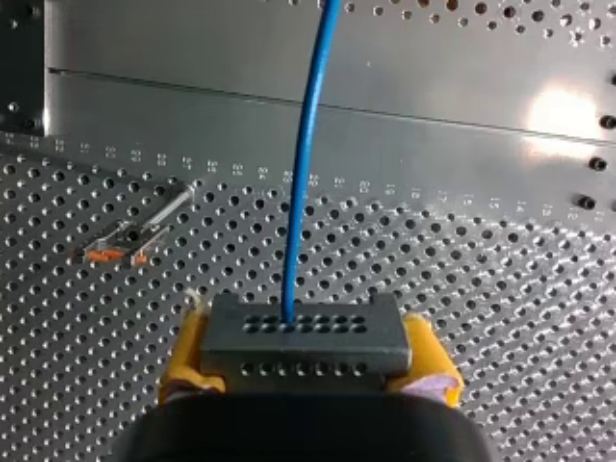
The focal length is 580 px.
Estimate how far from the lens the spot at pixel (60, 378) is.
51.2 centimeters

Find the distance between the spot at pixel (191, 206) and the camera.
46.2 centimeters

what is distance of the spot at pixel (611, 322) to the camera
47.2 centimeters

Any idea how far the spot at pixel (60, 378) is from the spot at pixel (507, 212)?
40.6 centimeters

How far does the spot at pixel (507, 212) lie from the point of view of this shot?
45.1 centimeters

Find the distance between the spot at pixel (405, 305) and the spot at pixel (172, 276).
19.5 centimeters

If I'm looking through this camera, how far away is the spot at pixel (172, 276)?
47.7 centimeters

